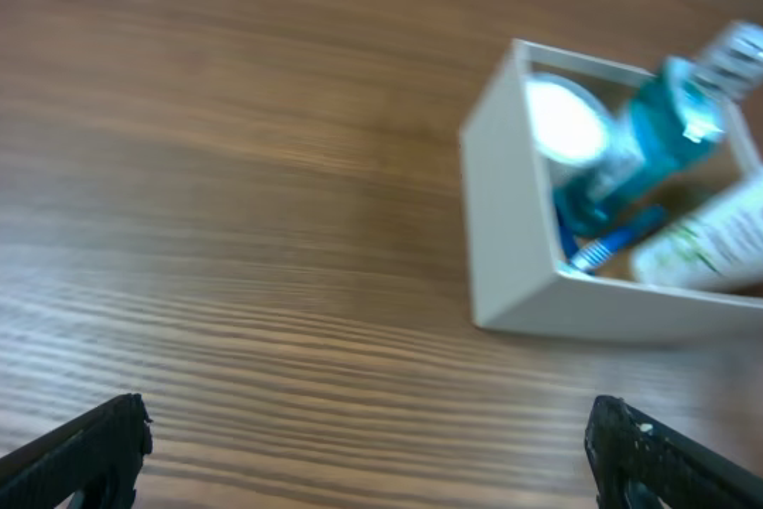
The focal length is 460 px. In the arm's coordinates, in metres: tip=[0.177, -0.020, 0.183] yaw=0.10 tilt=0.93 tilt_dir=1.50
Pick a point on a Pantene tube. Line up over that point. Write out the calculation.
Pantene tube: pixel (750, 235)
Going straight down, the gripper lands at: (291, 456)
Error right in the picture ≈ 0.260 m
Error up in the picture ≈ 0.123 m
Picture right, in the arm's axes = (cos(yaw), sin(yaw)) = (cos(0.10), sin(0.10)) = (0.995, 0.100)
Picture up, in the arm's axes = (-sin(yaw), cos(yaw)) = (-0.100, 0.995)
Move = error right × picture right + error up × picture up = 0.260 × (0.995, 0.100) + 0.123 × (-0.100, 0.995) = (0.246, 0.148) m
Goal = tip + move = (0.177, -0.020) + (0.246, 0.148) = (0.423, 0.128) m
Length of the move = √(0.246² + 0.148²) = 0.287 m
Lined up already (within 0.02 m)? 0.287 ≥ 0.02, so no
